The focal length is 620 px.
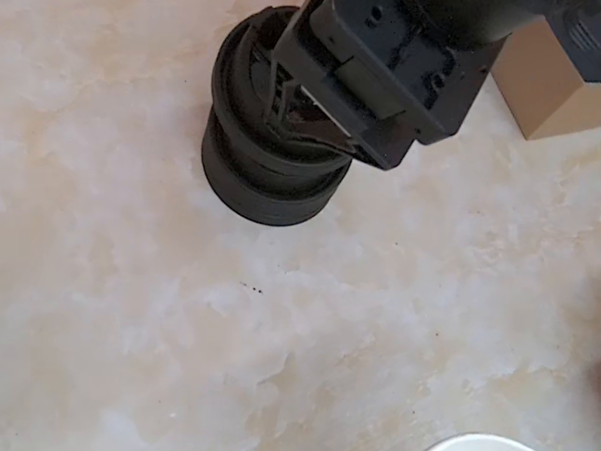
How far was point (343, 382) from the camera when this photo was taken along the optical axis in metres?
0.357

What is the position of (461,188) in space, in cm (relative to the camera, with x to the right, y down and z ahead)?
(10.3, -2.1, 45.1)

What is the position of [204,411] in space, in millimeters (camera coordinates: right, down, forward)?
(-54, 94, 322)

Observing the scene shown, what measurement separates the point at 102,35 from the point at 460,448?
0.321 meters

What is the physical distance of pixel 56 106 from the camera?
0.375 metres

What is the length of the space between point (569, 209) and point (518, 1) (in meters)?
0.294

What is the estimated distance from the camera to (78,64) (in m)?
0.395

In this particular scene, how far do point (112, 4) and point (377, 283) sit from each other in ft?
0.817

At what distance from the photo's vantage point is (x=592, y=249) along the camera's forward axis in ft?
1.519

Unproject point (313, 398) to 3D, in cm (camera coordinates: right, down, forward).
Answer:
(0.4, 9.1, 34.6)

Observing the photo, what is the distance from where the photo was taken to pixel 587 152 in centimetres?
50.4

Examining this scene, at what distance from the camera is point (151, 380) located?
12.59 inches

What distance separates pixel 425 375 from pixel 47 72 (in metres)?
0.290

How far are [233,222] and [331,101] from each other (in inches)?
5.85

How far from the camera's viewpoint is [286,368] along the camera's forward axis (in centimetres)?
34.9

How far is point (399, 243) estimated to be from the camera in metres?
0.414

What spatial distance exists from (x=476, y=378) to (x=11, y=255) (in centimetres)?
27.9

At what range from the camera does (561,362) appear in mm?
413
